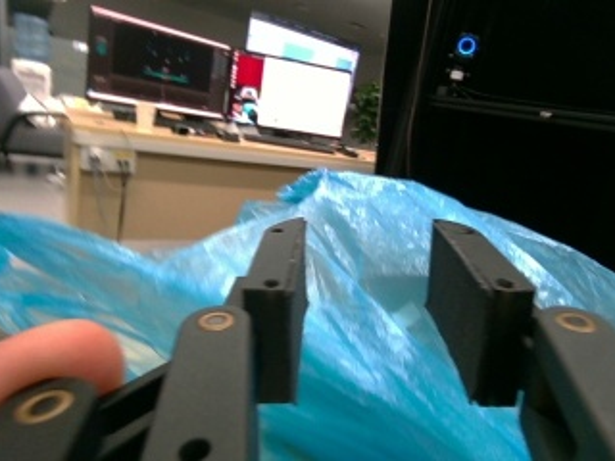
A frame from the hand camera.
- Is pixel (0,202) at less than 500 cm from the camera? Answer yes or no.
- Yes
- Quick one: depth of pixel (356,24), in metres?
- 5.852 m
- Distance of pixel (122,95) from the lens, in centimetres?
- 182.0 cm
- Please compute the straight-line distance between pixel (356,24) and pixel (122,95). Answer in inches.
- 192.8 in
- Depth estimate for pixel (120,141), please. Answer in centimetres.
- 148.9 cm
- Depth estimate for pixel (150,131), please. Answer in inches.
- 63.5 in
